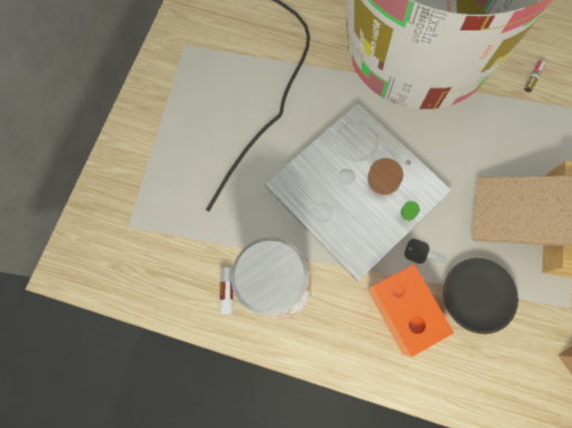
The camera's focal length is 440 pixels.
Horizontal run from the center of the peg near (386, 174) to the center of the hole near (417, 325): 16.4 cm
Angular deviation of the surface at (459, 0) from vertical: 90°
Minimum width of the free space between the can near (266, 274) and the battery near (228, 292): 2.0 cm
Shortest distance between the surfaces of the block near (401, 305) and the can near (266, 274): 6.2 cm
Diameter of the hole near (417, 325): 1.7 cm
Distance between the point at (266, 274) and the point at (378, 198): 18.3 cm
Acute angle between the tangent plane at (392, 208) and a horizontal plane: 0°
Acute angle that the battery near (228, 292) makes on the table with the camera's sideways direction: 89°
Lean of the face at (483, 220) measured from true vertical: 61°
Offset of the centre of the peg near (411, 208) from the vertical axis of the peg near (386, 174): 4.8 cm
